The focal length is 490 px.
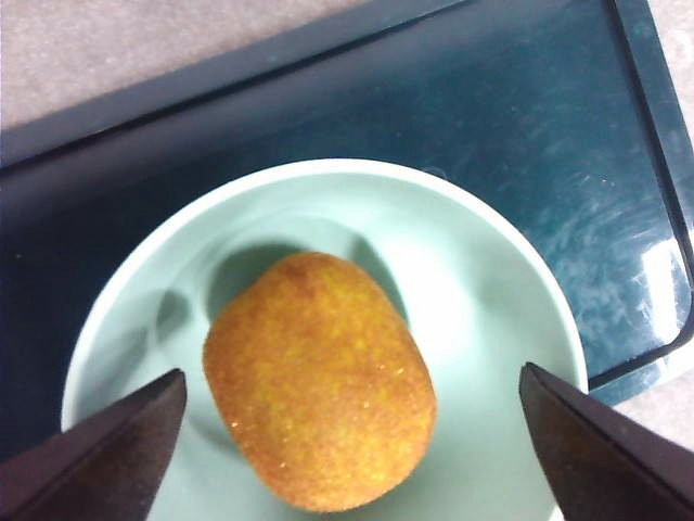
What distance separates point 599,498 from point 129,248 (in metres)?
0.146

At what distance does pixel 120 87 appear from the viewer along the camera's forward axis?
0.161 m

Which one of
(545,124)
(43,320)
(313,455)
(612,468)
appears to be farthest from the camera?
(545,124)

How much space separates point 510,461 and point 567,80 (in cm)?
13.2

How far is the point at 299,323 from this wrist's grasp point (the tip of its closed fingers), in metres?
0.020

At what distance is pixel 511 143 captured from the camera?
0.177m

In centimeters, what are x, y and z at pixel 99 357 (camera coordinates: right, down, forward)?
(-6.0, 2.2, 11.5)

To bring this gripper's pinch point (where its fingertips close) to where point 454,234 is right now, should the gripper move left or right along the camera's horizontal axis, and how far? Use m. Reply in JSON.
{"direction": "right", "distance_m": 0.028}

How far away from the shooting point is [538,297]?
12.9 cm

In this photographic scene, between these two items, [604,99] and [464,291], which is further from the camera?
[604,99]

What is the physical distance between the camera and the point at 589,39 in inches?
7.05

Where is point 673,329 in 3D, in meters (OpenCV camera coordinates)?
(0.121, 0.026, 0.189)

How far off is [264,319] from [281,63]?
0.294 feet

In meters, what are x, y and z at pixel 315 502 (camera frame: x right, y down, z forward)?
(-0.010, 0.061, 0.126)

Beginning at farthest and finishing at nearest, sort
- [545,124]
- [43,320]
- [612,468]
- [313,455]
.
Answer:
[545,124] → [43,320] → [313,455] → [612,468]

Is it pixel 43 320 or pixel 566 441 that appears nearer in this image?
pixel 566 441

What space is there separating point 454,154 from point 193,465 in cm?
13.2

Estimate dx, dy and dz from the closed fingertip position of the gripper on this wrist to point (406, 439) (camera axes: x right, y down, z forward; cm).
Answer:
(1.2, 1.7, 0.5)

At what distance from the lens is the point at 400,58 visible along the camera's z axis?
0.559 feet

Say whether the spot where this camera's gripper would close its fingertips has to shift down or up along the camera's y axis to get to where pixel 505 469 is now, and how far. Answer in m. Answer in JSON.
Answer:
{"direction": "down", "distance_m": 0.028}

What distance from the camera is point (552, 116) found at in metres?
0.179

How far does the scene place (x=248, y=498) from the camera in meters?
0.149

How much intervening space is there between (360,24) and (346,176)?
0.248 feet

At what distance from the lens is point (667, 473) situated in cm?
7.4

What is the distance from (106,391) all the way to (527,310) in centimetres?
11.0

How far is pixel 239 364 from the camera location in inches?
4.82
